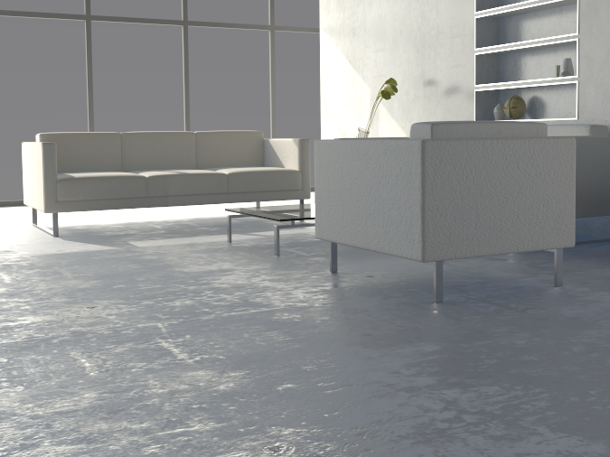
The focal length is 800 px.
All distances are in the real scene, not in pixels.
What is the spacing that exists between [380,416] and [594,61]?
11.6 feet

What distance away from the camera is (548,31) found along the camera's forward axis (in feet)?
17.1

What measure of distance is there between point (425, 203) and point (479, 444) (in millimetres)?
1337

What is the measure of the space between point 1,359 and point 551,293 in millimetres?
1968

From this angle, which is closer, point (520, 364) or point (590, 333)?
point (520, 364)

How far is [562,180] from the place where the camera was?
314 centimetres

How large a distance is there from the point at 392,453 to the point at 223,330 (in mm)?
1085

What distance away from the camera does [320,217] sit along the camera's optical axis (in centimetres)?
350

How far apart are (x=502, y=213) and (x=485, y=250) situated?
157 millimetres

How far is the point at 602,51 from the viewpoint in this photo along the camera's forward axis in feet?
15.0

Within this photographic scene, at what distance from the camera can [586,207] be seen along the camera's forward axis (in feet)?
14.2

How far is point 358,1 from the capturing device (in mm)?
6808

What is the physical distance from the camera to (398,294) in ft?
10.1

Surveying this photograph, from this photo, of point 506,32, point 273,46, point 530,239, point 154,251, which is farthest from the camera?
point 273,46

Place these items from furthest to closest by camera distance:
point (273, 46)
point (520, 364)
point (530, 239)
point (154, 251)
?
point (273, 46) → point (154, 251) → point (530, 239) → point (520, 364)

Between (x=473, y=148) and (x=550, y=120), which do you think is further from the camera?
(x=550, y=120)

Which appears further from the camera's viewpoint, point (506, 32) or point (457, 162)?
point (506, 32)

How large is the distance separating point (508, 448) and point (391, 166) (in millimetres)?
1549

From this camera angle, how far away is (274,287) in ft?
10.7

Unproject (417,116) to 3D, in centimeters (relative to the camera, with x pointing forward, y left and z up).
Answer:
(619, -87, 87)

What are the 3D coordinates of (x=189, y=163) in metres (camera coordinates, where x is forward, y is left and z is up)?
(5.98, 0.87, 0.49)

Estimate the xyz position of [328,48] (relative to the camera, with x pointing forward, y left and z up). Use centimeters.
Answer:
(731, -22, 166)

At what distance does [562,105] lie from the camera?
5.16 meters
